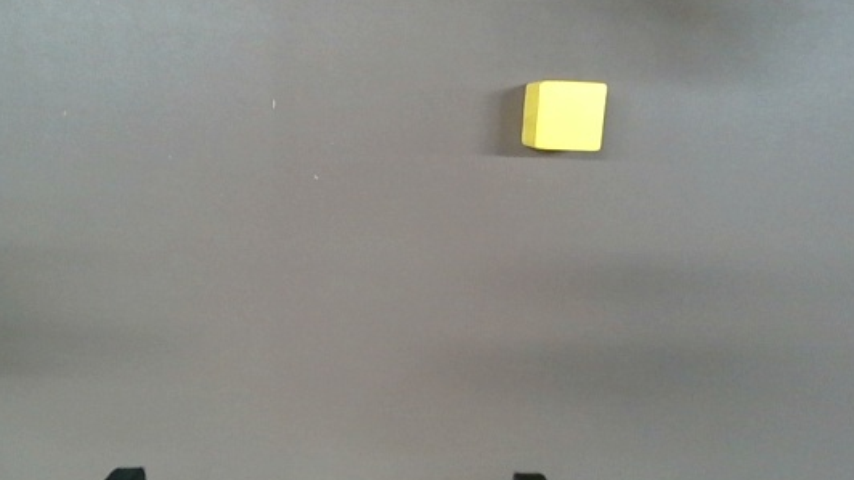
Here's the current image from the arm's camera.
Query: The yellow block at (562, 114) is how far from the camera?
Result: ~0.455 m
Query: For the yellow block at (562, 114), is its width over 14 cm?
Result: no
